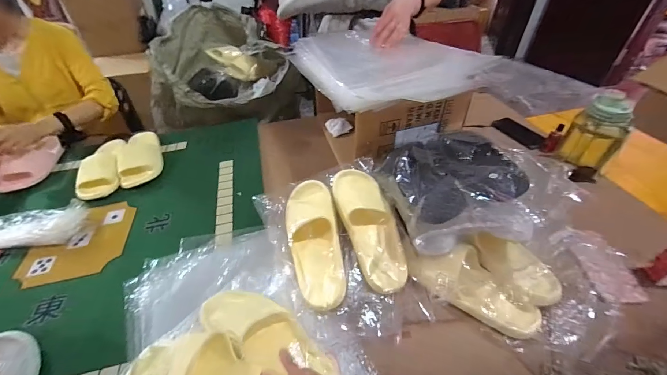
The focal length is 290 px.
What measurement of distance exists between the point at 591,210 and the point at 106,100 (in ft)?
4.826

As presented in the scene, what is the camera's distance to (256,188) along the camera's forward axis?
762 millimetres

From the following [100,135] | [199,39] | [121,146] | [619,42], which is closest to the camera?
[121,146]

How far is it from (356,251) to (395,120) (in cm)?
29.3

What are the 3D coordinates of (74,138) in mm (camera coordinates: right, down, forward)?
(-825, -156, 933)

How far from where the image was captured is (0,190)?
772mm

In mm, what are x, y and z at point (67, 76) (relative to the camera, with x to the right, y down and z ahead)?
(-874, -364, 961)

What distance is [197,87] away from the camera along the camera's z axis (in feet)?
3.429

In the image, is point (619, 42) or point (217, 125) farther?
point (619, 42)

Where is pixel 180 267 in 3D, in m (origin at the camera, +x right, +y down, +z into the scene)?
(-0.300, 0.157, 0.574)

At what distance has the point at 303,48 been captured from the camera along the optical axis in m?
0.763

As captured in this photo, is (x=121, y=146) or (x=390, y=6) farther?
(x=121, y=146)

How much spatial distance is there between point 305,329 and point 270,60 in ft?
3.147

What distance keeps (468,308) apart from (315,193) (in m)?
0.357

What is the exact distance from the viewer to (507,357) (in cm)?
46.7

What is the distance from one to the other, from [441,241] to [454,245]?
3.1 centimetres

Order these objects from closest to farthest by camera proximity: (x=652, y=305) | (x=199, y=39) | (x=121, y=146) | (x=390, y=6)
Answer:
(x=652, y=305) → (x=390, y=6) → (x=121, y=146) → (x=199, y=39)

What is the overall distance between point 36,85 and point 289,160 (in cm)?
84.8

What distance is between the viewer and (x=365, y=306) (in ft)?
1.688

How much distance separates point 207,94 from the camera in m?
1.042

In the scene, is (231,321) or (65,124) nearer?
(231,321)

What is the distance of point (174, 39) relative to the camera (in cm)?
103.9

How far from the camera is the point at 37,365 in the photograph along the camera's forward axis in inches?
18.41
